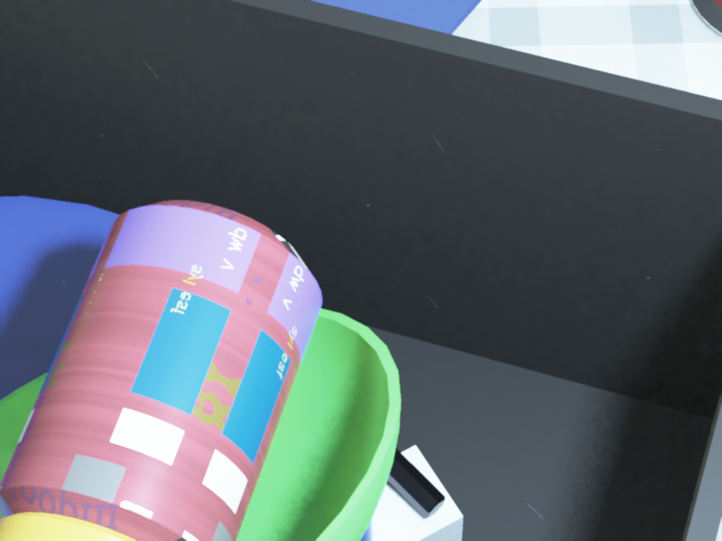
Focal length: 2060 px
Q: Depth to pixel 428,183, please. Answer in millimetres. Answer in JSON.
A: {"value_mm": 652}
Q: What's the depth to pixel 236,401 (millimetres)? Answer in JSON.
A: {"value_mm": 532}
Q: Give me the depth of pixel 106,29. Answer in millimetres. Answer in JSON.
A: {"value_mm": 637}
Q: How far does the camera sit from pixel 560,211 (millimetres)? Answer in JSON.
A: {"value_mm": 642}
